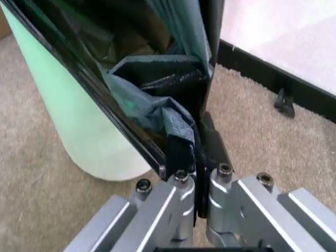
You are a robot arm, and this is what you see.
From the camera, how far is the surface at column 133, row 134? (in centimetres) I'd estimate 13.3 centimetres.
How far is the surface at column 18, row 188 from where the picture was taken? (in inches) Maybe 10.2 inches.
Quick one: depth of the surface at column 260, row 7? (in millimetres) It's about 407 millimetres away.
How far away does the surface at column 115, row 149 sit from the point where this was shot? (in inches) Looks like 9.5 inches.
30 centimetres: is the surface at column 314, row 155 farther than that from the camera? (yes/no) yes
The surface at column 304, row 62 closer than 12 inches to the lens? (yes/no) no
